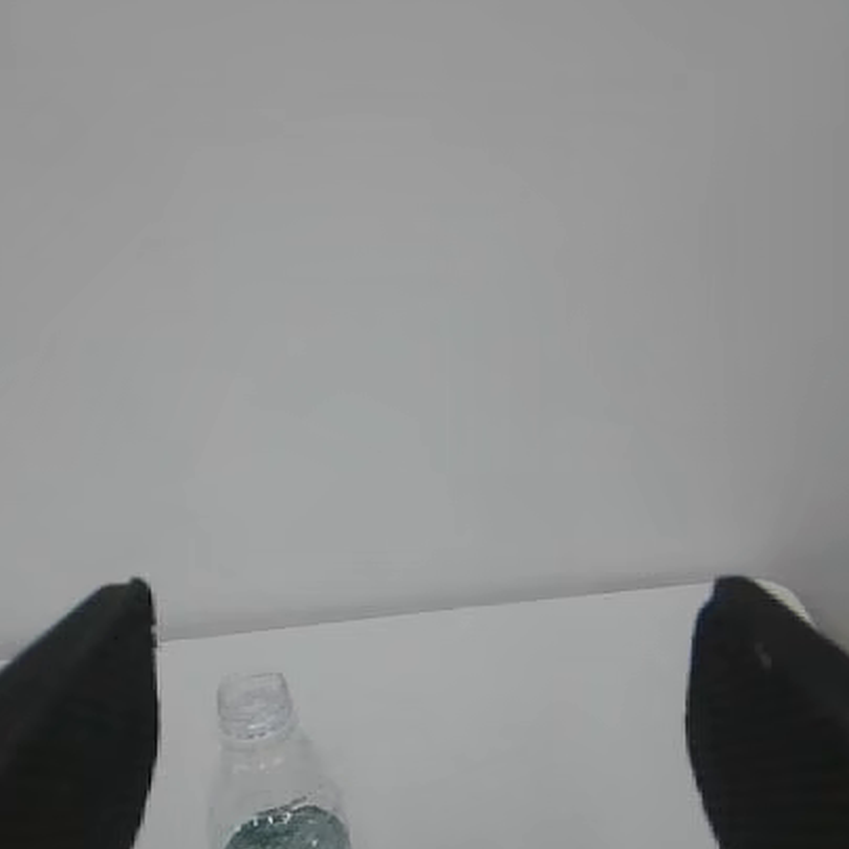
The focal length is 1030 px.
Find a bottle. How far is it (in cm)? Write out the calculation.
Position in the image: (277, 816)
Endpoints: (210, 825), (340, 801)
Apparent size = sqrt((340 - 210)^2 + (825 - 801)^2) = 132 px
Actual size: about 5.6 cm
Distance from the camera = focal length * actual size / apparent size = 1030 * 5.6 / 132 = 43.7 cm
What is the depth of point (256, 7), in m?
0.553
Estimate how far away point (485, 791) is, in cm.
58.7
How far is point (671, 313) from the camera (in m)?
0.663
